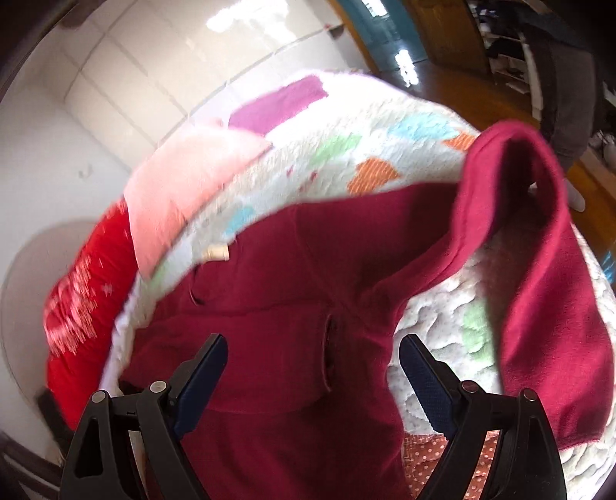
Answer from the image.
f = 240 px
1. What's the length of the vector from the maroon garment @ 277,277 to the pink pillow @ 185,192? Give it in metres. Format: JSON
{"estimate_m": 0.338}
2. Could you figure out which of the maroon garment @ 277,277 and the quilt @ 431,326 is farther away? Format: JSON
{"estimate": "maroon garment"}
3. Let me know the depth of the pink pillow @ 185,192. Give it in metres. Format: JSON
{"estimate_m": 0.422}
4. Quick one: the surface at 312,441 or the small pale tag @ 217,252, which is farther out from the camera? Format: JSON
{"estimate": "small pale tag @ 217,252"}
